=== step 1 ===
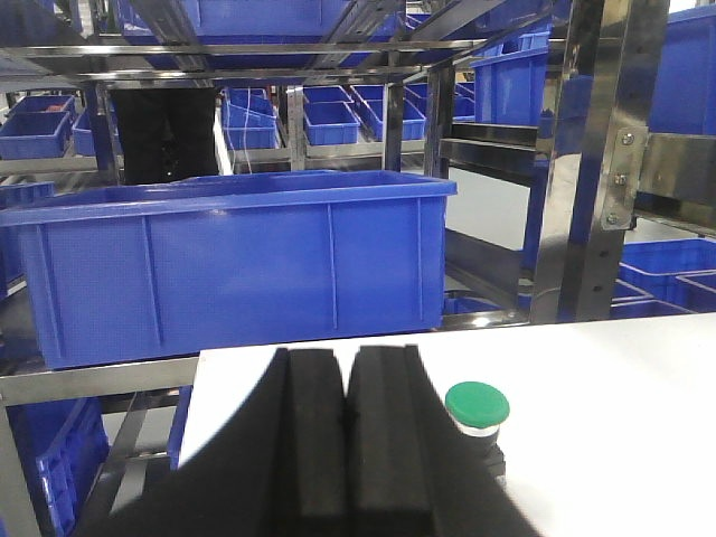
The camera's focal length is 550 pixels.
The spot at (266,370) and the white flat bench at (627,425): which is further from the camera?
white flat bench at (627,425)

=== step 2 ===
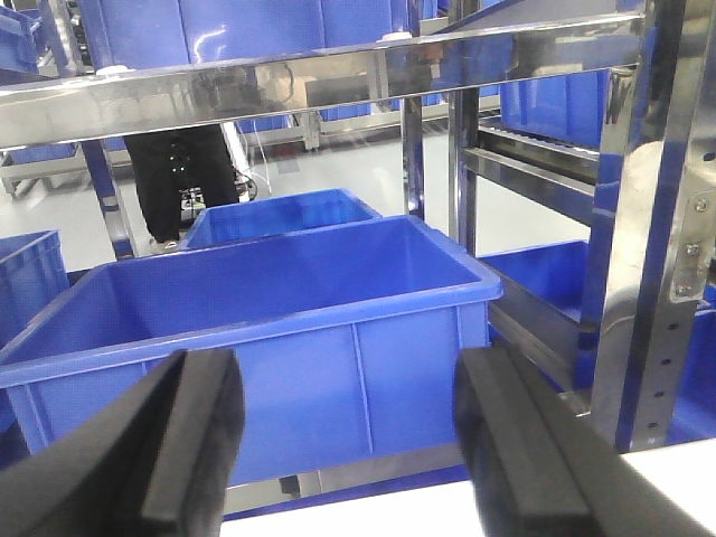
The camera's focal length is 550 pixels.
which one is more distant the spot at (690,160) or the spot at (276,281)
spot at (276,281)

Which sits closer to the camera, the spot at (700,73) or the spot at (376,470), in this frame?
spot at (700,73)

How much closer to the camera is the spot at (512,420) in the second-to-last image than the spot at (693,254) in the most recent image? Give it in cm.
15.1

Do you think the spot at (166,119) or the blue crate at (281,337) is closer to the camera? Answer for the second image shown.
spot at (166,119)

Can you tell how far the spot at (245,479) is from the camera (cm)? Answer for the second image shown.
53.8

